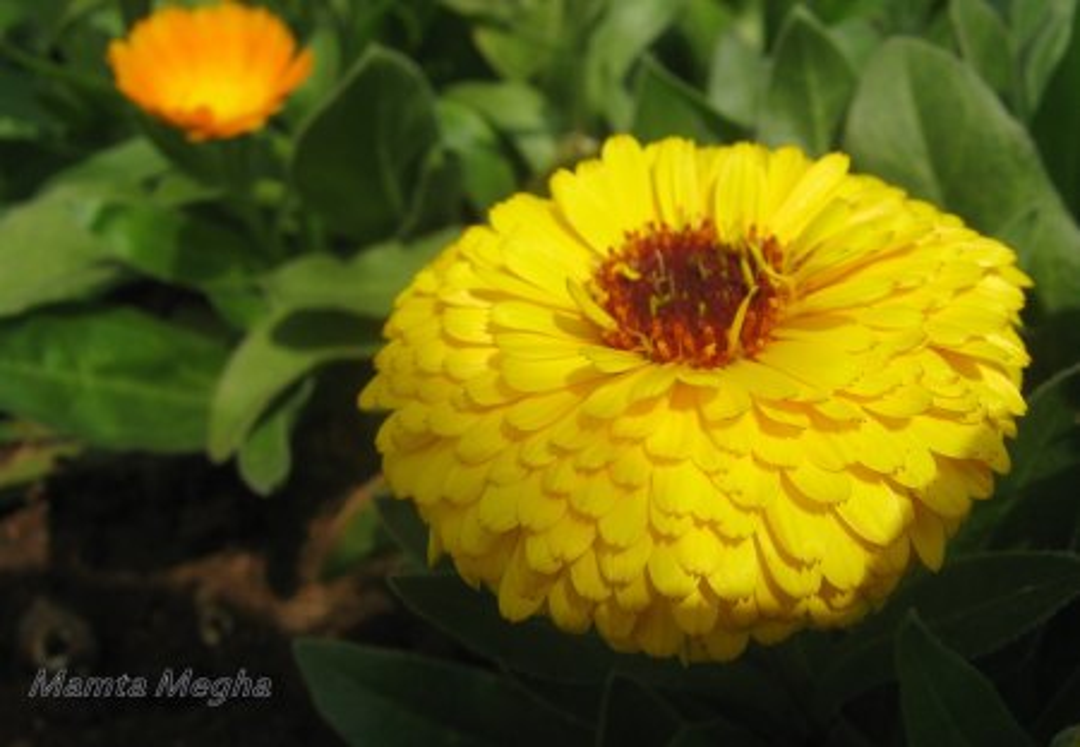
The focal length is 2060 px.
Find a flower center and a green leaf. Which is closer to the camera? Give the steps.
Flower center: at (690, 294), depth: about 24.1 cm
Green leaf: at (368, 147), depth: about 35.7 cm
Compare the depths: 24.1 < 35.7
Closer to the camera: flower center
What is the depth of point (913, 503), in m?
0.222
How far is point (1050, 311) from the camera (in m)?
0.291
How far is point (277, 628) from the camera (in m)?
0.353
